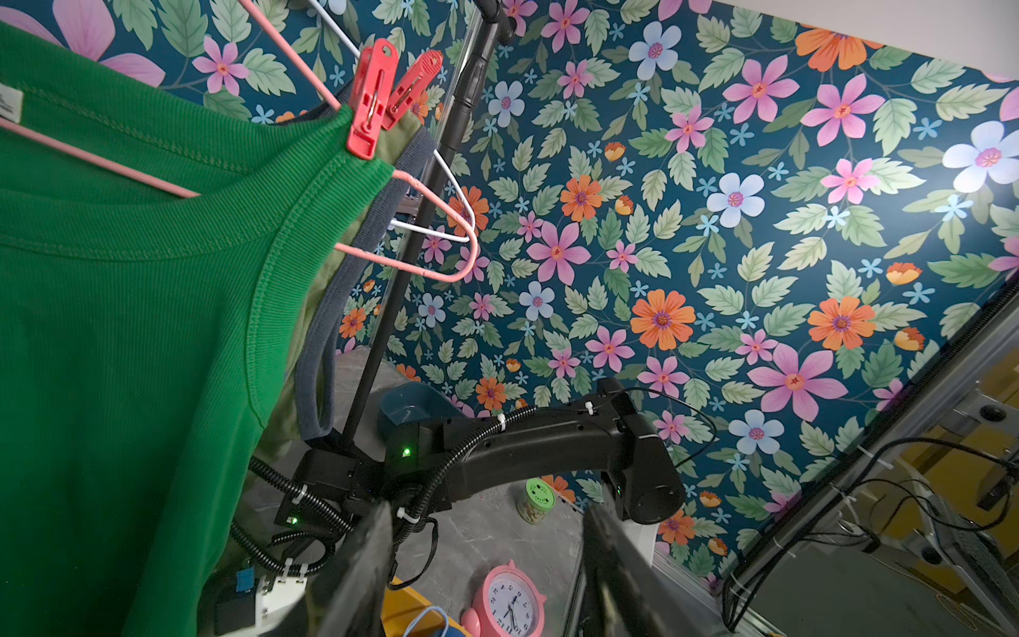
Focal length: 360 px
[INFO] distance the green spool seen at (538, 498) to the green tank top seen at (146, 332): 70.2 cm
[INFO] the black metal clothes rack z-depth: 42.4 cm
